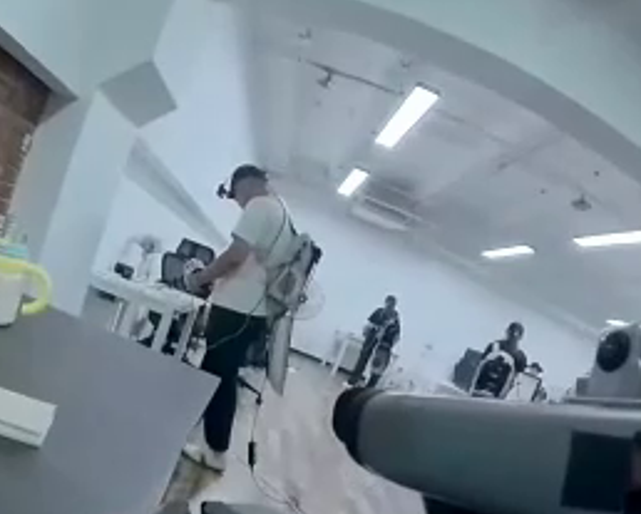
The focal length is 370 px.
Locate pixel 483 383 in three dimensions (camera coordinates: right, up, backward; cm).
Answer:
(163.0, -115.8, -363.0)

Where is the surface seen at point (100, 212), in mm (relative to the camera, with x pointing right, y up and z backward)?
(-888, 218, -1385)

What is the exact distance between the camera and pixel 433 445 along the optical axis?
0.093 metres

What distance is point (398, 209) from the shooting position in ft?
17.235

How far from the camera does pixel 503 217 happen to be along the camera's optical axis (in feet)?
17.408

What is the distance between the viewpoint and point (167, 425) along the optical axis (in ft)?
1.592

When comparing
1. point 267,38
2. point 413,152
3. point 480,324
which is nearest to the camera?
point 267,38

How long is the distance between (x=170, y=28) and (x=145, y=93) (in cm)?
25.9

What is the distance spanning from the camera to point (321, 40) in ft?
10.284

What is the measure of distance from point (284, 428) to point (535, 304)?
4231mm

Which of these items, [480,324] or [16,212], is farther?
[480,324]

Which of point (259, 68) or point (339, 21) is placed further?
point (259, 68)

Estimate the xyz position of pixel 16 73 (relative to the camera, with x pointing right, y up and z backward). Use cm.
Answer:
(-89.2, 64.4, -89.7)

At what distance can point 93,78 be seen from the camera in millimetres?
1113

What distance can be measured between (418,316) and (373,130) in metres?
2.388

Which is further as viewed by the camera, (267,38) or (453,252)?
(453,252)

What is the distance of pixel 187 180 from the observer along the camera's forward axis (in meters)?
2.672

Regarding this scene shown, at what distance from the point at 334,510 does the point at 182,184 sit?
2.317 meters

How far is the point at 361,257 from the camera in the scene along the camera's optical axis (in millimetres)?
5120

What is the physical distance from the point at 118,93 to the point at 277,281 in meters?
1.225

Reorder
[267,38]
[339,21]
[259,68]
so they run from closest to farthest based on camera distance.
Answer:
[339,21] → [267,38] → [259,68]

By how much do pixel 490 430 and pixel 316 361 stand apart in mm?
5061

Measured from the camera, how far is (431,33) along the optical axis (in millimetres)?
1470
